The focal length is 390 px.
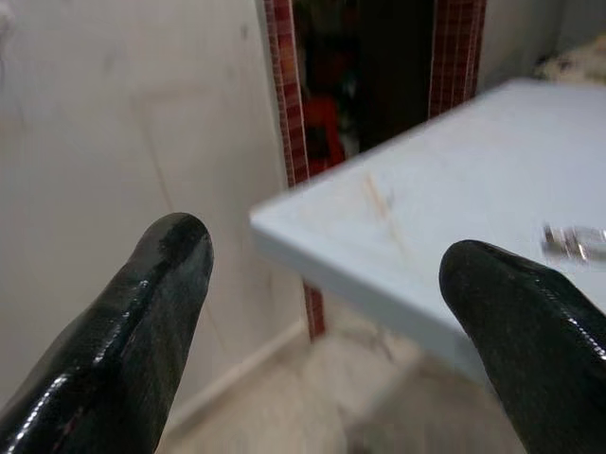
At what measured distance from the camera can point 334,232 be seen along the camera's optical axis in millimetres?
394

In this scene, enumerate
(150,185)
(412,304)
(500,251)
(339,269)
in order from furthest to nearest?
(150,185) > (339,269) > (412,304) > (500,251)

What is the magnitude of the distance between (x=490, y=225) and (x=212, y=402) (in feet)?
2.795

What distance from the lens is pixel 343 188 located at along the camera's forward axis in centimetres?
47.8

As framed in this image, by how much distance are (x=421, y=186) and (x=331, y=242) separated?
15.3 centimetres

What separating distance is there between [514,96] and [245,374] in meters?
0.949

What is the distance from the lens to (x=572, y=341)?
62 millimetres

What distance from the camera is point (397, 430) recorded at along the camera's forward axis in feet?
2.945

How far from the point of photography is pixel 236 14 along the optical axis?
76.1 cm

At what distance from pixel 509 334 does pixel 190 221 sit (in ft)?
0.247

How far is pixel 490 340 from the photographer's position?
0.275 feet

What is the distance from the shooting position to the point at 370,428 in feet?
2.985

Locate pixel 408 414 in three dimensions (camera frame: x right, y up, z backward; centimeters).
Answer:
(25.2, -47.1, -93.0)

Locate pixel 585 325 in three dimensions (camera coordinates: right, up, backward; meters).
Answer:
(0.046, -0.017, -0.063)

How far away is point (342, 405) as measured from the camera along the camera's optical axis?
97.5 centimetres

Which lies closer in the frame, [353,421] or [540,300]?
[540,300]

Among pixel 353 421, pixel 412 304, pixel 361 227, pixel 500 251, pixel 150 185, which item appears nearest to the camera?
pixel 500 251

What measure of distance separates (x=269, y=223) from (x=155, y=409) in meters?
0.358

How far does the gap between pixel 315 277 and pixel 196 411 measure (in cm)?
74.8

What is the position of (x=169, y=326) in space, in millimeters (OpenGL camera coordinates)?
(-26, -20, -73)

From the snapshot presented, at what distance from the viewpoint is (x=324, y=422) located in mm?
939

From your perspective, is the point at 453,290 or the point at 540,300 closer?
the point at 540,300

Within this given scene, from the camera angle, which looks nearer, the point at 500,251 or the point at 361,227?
the point at 500,251
